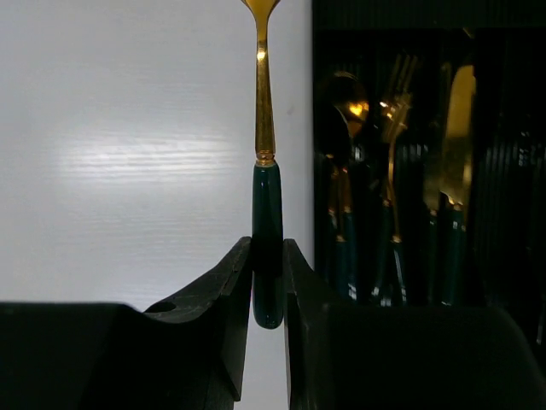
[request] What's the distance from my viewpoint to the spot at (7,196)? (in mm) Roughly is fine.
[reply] 268 mm
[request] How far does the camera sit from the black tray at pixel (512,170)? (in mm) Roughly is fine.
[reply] 257 mm
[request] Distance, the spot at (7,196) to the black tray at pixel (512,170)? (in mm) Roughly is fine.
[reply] 402 mm
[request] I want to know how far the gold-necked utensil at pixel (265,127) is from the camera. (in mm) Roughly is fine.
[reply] 129 mm
